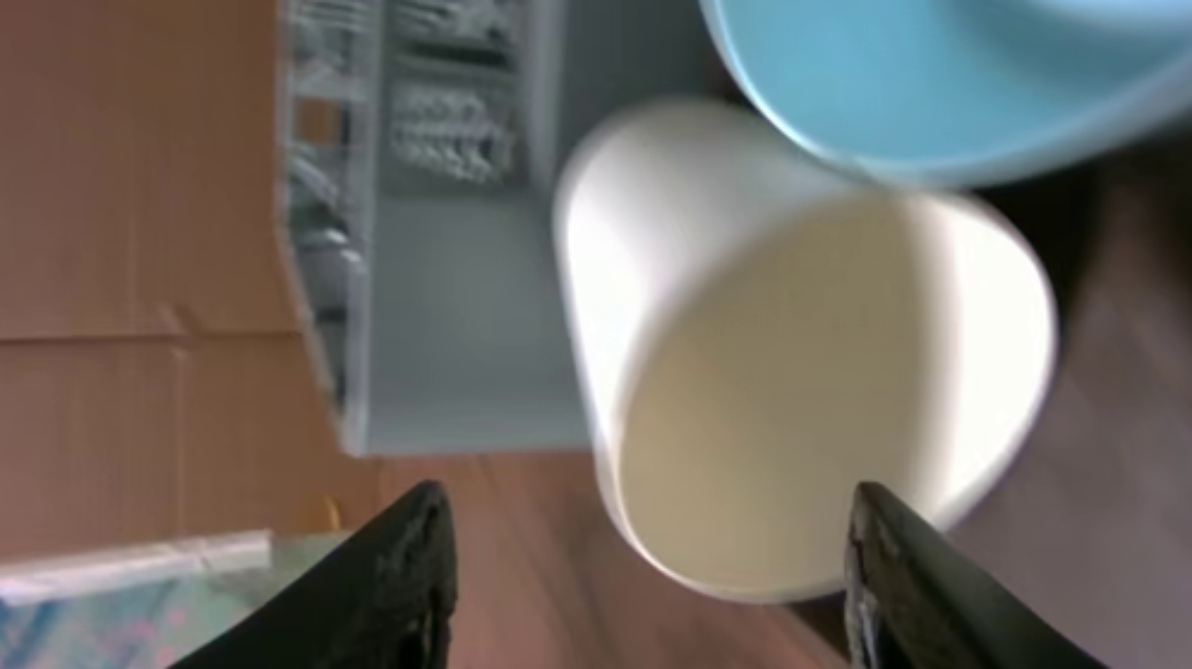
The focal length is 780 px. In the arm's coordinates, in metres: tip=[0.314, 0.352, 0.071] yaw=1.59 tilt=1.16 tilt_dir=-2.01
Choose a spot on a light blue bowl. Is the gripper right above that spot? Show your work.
Light blue bowl: at (931, 82)
Spot straight below the gripper: (1058, 479)
Gap right in the picture: about -0.006 m
Gap up in the picture: about 0.064 m
Picture right, in the arm's axes = (cos(yaw), sin(yaw)) = (cos(1.59), sin(1.59)) = (-0.019, 1.000)
Picture up, in the arm's axes = (-sin(yaw), cos(yaw)) = (-1.000, -0.019)
Move = gap right * picture right + gap up * picture up = -0.006 * (-0.019, 1.000) + 0.064 * (-1.000, -0.019) = (-0.064, -0.007) m
New position = tip + move = (0.314, 0.352) + (-0.064, -0.007) = (0.250, 0.345) m
Distance to move = sqrt((-0.064)^2 + (-0.007)^2) = 0.064 m
Lined up (within 0.02 m)? 0.064 >= 0.02, so no
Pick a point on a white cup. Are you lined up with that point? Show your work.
White cup: at (730, 365)
Spot straight below the gripper: (1058, 479)
Gap right in the picture: about -0.012 m
Gap up in the picture: about 0.020 m
Picture right, in the arm's axes = (cos(yaw), sin(yaw)) = (cos(1.59), sin(1.59)) = (-0.019, 1.000)
Picture up, in the arm's axes = (-sin(yaw), cos(yaw)) = (-1.000, -0.019)
Move = gap right * picture right + gap up * picture up = -0.012 * (-0.019, 1.000) + 0.020 * (-1.000, -0.019) = (-0.020, -0.012) m
New position = tip + move = (0.314, 0.352) + (-0.020, -0.012) = (0.294, 0.340) m
Distance to move = sqrt((-0.020)^2 + (-0.012)^2) = 0.023 m
Lined up (within 0.02 m)? 0.023 >= 0.02, so no
